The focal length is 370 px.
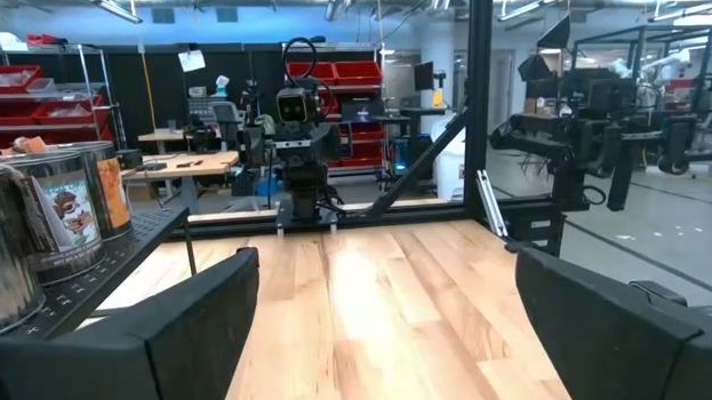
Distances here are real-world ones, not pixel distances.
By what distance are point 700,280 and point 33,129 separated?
543.8 cm

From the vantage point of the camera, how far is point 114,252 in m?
0.327

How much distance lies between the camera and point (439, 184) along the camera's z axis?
3838mm

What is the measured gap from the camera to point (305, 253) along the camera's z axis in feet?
2.132

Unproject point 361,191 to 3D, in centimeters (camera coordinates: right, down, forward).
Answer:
(6.6, -9.3, 414.3)

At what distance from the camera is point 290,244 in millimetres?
694

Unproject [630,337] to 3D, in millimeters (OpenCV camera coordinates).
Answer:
(51, 26, 67)

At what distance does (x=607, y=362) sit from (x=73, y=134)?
4.734 metres

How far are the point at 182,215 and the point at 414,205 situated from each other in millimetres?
520

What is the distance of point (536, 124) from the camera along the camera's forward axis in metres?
0.866

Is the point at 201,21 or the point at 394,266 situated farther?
the point at 201,21

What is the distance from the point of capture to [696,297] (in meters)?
1.820

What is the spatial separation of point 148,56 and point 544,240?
14.011ft

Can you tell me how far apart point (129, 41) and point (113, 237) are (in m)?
4.527

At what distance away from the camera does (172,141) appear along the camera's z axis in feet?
11.759

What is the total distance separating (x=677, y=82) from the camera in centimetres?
354.4

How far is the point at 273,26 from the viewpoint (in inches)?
165.64

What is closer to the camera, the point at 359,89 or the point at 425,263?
the point at 425,263

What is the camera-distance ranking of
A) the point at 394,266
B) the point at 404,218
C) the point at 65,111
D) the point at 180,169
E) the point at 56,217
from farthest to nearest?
the point at 65,111 > the point at 180,169 > the point at 404,218 > the point at 394,266 > the point at 56,217

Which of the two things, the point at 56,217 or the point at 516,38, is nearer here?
the point at 56,217

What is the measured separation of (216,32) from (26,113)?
2011 mm

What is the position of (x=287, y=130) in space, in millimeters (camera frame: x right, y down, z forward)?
(-108, -109, 587)

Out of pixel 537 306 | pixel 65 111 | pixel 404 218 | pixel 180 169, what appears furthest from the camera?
pixel 65 111
